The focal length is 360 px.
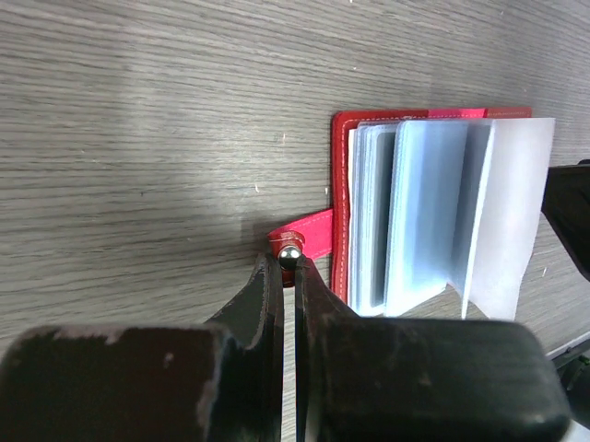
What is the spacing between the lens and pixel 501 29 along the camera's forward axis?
0.654 ft

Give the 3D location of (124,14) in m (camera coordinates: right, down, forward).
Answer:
(-0.051, -0.063, 0.107)

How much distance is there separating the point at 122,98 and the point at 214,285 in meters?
0.075

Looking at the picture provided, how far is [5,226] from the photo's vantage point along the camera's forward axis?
0.104 meters

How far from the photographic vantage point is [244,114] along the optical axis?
134 millimetres

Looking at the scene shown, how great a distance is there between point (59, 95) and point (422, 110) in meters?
0.153

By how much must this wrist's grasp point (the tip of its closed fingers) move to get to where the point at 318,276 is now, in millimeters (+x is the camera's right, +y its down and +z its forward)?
(11, -1, -33)

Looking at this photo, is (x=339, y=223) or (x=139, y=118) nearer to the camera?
(x=139, y=118)

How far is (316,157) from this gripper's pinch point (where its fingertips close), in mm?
48

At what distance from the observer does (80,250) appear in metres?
0.116

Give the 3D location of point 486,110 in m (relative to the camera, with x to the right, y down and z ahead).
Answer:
(0.109, -0.065, 0.205)

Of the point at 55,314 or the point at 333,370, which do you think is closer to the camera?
the point at 333,370

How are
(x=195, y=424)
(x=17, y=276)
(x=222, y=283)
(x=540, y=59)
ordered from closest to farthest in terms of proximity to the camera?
1. (x=195, y=424)
2. (x=17, y=276)
3. (x=222, y=283)
4. (x=540, y=59)

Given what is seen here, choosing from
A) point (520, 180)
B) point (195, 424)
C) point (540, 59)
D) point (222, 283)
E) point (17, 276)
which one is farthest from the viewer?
point (540, 59)

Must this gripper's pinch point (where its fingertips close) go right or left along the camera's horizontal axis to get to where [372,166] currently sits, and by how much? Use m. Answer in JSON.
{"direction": "right", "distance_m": 0.037}

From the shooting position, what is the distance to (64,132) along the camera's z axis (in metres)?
0.106

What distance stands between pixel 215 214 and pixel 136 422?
4.40 inches

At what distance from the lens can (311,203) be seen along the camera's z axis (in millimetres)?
160

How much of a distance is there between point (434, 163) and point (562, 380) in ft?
1.146

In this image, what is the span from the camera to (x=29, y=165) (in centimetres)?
10.4

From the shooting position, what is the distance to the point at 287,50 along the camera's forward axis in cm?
13.7

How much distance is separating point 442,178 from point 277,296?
0.113 metres

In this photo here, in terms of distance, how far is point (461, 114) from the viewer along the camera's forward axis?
194 millimetres

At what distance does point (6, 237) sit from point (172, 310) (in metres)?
0.058

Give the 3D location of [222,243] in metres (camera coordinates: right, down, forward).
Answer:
(-0.029, 0.008, 0.142)

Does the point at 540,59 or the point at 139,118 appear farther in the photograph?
the point at 540,59

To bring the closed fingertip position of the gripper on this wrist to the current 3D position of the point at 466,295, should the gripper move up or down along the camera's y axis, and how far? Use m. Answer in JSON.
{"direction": "down", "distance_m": 0.019}
